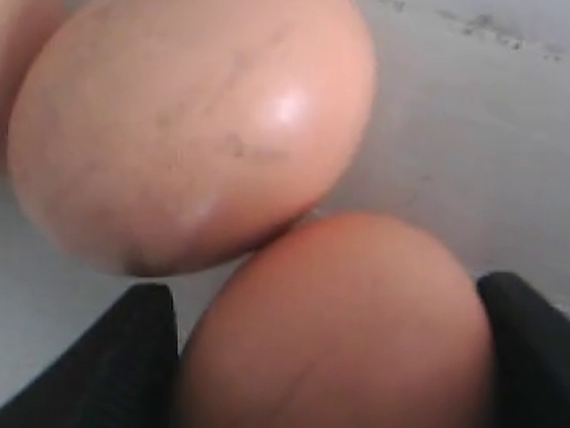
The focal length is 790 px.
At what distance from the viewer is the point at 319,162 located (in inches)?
4.23

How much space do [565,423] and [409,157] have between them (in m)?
0.06

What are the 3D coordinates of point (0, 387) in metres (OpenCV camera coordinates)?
(-0.055, 0.033, 0.162)

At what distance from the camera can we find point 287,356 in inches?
3.78

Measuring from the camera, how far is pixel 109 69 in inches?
3.97

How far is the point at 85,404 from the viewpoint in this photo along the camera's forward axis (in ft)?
0.28

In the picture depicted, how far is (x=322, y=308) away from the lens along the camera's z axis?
0.10 meters

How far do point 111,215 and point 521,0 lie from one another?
0.08 m

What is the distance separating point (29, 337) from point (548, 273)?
98 millimetres

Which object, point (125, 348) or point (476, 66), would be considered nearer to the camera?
point (125, 348)

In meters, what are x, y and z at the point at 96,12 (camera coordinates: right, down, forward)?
(-0.026, -0.028, 0.107)

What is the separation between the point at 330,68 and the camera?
0.10 m

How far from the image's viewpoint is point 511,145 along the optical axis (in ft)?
0.44

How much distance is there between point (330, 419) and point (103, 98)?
0.156 ft

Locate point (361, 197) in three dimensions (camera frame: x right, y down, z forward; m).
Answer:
(0.014, -0.003, 0.141)

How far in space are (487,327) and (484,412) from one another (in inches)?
0.42

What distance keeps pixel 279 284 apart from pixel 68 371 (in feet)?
0.09

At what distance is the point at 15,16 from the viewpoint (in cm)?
11.8

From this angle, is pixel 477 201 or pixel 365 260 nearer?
pixel 365 260

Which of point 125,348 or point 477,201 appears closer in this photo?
point 125,348

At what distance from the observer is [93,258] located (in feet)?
0.36
